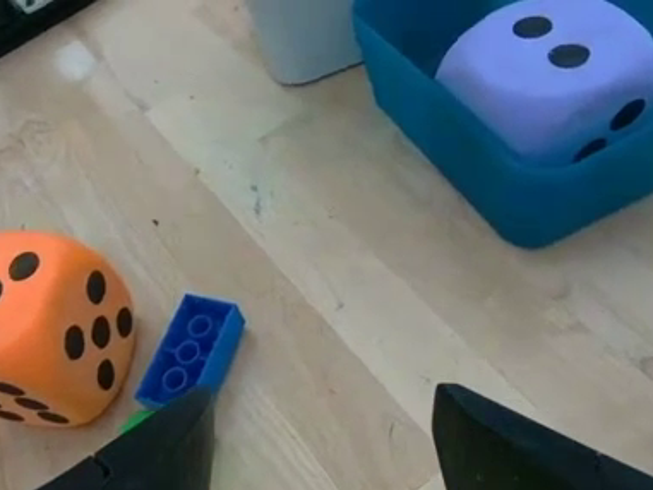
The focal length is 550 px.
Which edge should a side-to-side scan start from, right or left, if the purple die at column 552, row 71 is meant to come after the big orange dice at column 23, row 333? Left.
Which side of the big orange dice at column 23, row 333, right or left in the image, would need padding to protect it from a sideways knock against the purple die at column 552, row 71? Right.
